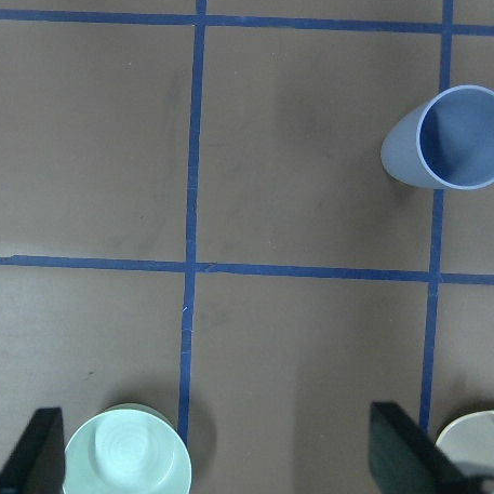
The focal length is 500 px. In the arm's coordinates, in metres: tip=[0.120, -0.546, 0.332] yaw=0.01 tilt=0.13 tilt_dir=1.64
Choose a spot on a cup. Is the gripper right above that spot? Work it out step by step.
Cup: at (456, 143)
Spot straight below the gripper: (194, 303)
Error right in the picture ≈ 0.238 m
Error up in the picture ≈ 0.145 m
Picture right, in the arm's axes = (cos(yaw), sin(yaw)) = (cos(0.01), sin(0.01)) = (1.000, 0.010)
Picture up, in the arm's axes = (-sin(yaw), cos(yaw)) = (-0.010, 1.000)
Move = error right × picture right + error up × picture up = 0.238 × (1.000, 0.010) + 0.145 × (-0.010, 1.000) = (0.237, 0.147) m
Goal = tip + move = (0.120, -0.546) + (0.237, 0.147) = (0.357, -0.399) m
Length of the move = √(0.237² + 0.147²) = 0.279 m
Lined up (within 0.02 m)? 0.279 ≥ 0.02, so no
